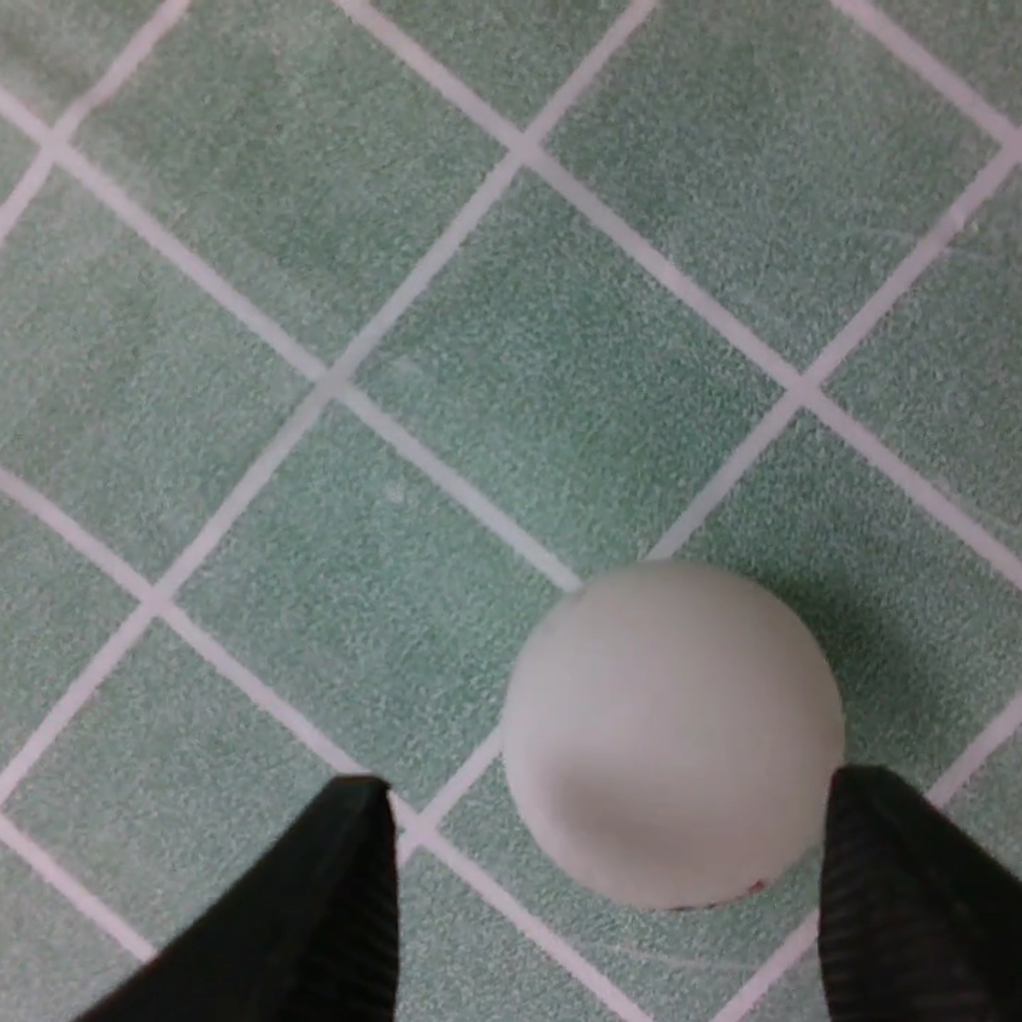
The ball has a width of 4.1 centimeters.
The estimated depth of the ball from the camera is 14.9 centimeters.
